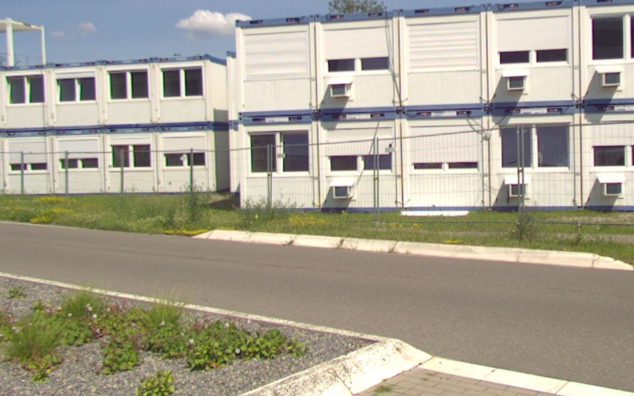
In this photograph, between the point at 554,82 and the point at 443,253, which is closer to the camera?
the point at 443,253

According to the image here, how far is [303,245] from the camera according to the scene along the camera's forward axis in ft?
35.6

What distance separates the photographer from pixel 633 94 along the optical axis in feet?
53.2

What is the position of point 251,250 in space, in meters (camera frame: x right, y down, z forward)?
(-0.99, 0.78, 10.34)

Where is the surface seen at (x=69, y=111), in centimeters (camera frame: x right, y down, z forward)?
(-1048, -364, 2873)

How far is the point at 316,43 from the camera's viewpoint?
60.7ft

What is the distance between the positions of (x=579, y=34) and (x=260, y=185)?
991cm

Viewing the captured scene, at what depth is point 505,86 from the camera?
56.1ft

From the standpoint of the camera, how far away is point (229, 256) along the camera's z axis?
32.4ft

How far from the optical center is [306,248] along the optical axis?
10619 mm

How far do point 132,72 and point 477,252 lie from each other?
2199 cm

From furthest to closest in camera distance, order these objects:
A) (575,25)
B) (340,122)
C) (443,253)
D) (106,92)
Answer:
(106,92) → (340,122) → (575,25) → (443,253)

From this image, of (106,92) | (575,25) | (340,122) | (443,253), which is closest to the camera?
(443,253)

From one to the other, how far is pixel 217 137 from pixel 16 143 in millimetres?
9036

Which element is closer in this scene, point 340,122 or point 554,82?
point 554,82

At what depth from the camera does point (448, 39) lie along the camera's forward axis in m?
17.5

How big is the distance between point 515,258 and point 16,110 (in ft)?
86.6

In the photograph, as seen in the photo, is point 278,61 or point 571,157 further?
point 278,61

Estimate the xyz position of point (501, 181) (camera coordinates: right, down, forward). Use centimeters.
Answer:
(506, -43, 1739)

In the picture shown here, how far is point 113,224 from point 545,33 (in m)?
11.7

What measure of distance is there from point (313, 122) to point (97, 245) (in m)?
8.42

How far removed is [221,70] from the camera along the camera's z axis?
91.9 feet

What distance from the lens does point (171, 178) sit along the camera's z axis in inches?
1087
